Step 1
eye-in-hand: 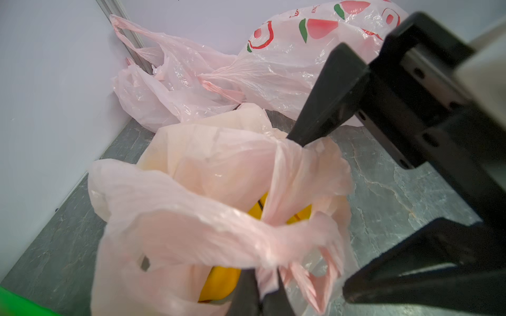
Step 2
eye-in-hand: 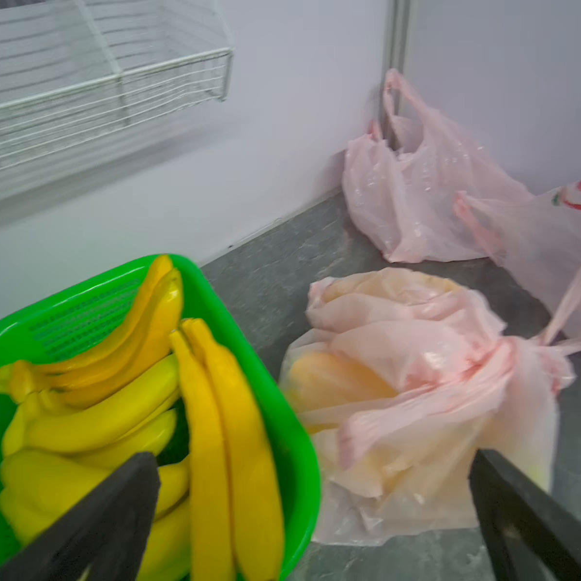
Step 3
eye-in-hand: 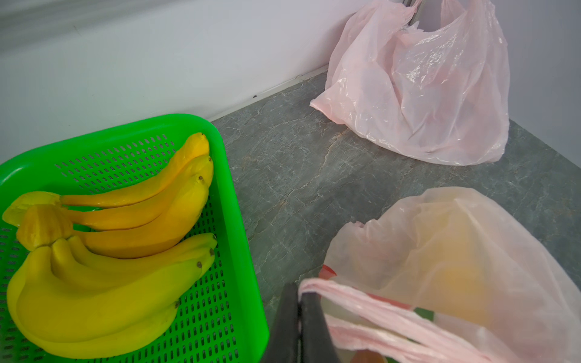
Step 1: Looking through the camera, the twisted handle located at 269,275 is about 7.1 cm away.
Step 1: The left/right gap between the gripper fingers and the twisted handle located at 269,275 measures 0.6 cm to the right.
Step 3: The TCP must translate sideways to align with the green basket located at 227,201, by 6.6 cm to the left.
